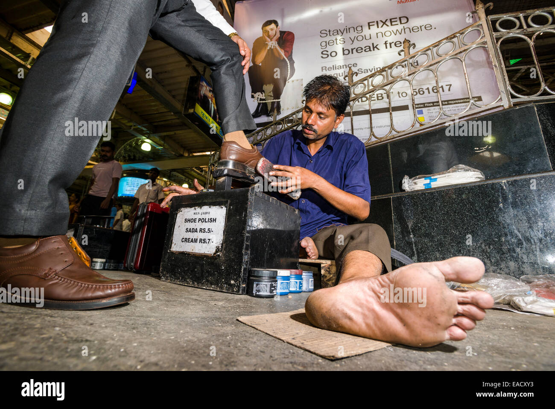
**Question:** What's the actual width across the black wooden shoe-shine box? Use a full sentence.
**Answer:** For the black wooden shoe-shine box, the width is 305 millimetres.

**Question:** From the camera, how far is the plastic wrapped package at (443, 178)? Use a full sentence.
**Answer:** Relative to the camera, the plastic wrapped package at (443, 178) sits at a depth of 1212 millimetres.

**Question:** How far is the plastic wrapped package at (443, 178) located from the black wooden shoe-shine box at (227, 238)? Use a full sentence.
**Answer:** The vector from the plastic wrapped package at (443, 178) to the black wooden shoe-shine box at (227, 238) has a length of 959 millimetres.

